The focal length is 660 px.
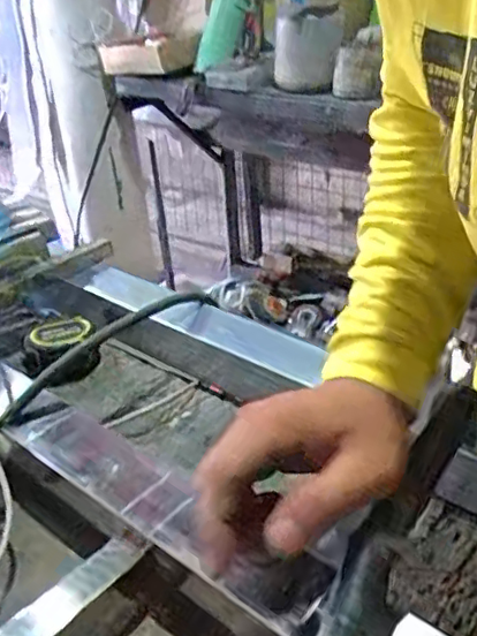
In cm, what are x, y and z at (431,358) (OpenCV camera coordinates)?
(11.2, 2.3, 38.8)

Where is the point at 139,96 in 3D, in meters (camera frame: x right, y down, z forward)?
(-0.275, -0.620, 1.827)

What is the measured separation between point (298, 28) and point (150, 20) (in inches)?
21.70

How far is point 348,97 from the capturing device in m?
1.36

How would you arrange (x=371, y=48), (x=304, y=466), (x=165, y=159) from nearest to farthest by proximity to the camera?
(x=304, y=466) → (x=371, y=48) → (x=165, y=159)

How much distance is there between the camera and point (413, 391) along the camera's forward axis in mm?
373

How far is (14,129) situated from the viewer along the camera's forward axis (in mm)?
2482

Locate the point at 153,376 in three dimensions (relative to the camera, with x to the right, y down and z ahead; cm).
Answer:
(-7.9, 5.4, 62.5)

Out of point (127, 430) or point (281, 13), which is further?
point (281, 13)

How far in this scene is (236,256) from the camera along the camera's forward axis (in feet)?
7.38

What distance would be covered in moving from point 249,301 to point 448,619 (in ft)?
4.73

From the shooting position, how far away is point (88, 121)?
1808 mm

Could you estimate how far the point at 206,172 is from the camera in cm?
220.8

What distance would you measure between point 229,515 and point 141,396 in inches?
11.19

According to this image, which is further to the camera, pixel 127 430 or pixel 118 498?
pixel 127 430

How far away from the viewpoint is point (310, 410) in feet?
1.17

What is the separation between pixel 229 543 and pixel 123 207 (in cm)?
174.8

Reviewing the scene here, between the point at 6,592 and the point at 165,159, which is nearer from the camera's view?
the point at 6,592

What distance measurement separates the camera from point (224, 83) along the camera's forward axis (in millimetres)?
1504

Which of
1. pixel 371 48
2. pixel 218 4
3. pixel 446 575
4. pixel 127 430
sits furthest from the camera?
pixel 218 4

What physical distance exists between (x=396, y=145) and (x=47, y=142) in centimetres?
174.5

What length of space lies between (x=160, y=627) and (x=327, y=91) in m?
1.18

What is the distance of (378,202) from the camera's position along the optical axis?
0.44 meters
